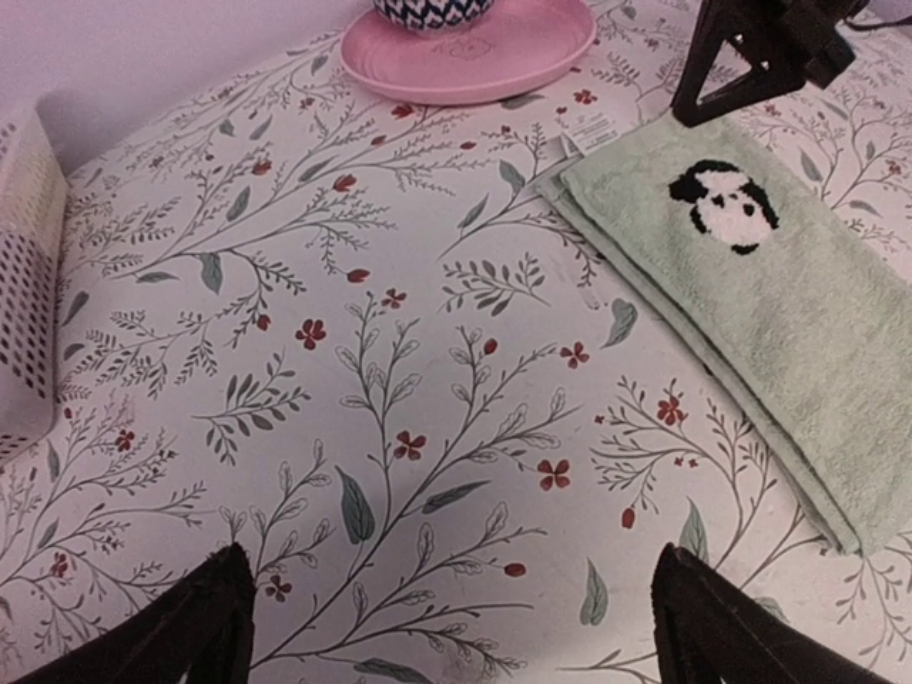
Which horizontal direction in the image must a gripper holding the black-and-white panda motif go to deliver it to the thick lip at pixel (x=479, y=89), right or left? left
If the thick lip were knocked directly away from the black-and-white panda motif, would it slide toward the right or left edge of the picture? left
